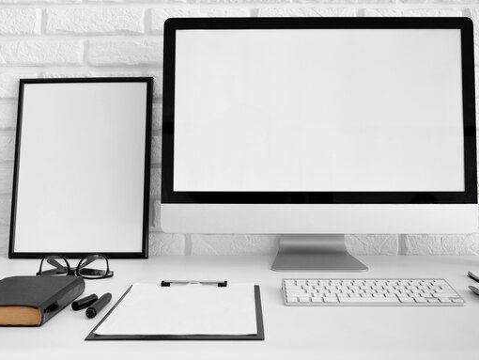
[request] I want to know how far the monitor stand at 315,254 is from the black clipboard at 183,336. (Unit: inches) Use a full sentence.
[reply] The actual distance between the monitor stand at 315,254 and the black clipboard at 183,336 is close to 19.3 inches.
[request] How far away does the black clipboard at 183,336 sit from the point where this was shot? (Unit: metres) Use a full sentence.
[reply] The black clipboard at 183,336 appears at a camera distance of 0.788 metres.
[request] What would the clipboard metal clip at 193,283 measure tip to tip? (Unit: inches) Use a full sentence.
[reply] The object referred to as the clipboard metal clip at 193,283 is roughly 4.3 inches long.
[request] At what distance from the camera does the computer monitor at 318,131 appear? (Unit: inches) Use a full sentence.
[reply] The computer monitor at 318,131 has a depth from the camera of 45.9 inches.
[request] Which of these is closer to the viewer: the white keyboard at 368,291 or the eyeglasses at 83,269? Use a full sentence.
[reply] The white keyboard at 368,291 and the eyeglasses at 83,269 differ in depth, and the closer of them is the white keyboard.
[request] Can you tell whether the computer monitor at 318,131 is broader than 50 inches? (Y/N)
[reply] N
